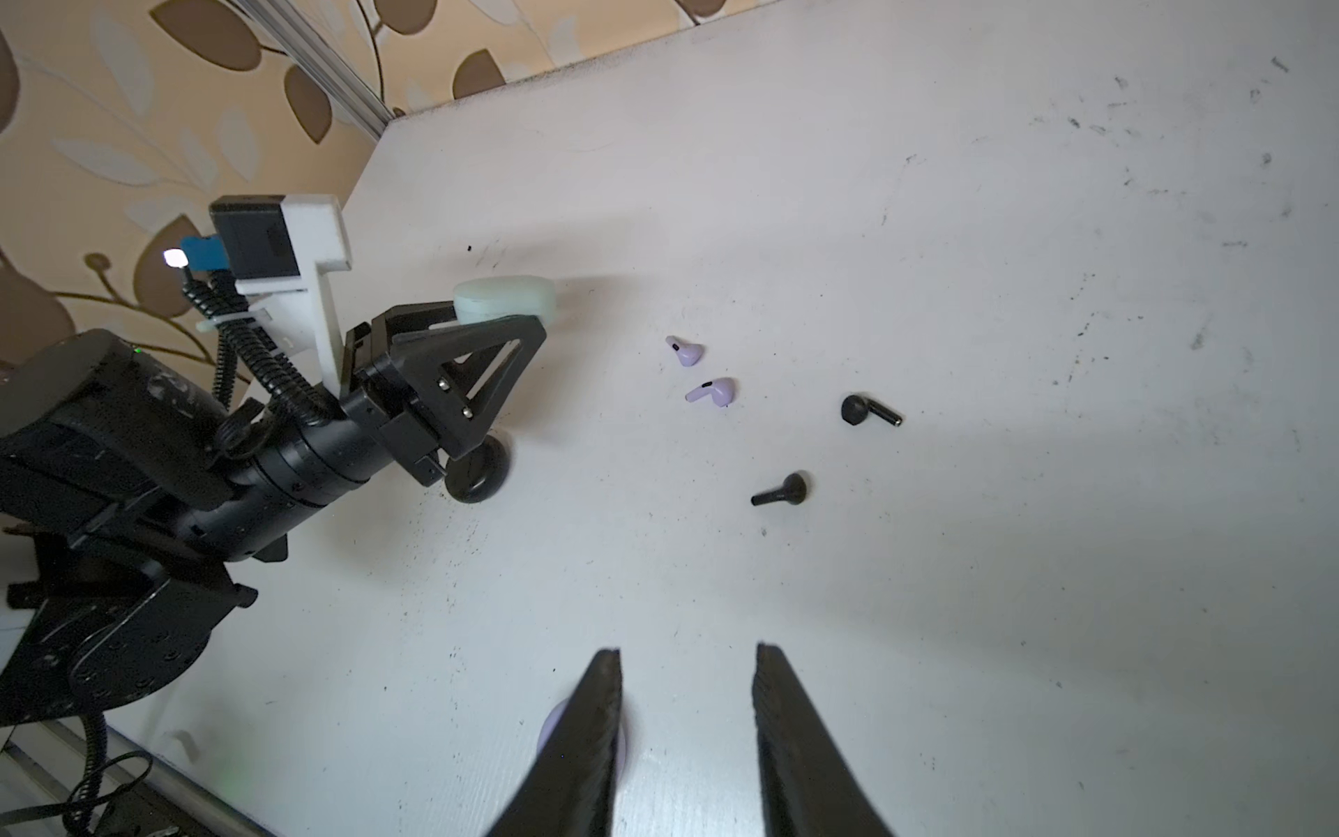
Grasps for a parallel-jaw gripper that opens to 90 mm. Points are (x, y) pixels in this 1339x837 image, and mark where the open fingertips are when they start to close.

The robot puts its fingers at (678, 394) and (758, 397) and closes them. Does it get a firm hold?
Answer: No

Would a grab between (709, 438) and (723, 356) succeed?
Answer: Yes

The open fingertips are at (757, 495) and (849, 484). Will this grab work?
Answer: No

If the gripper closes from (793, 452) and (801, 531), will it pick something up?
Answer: Yes

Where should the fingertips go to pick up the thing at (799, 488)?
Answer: [[771, 545], [807, 446]]

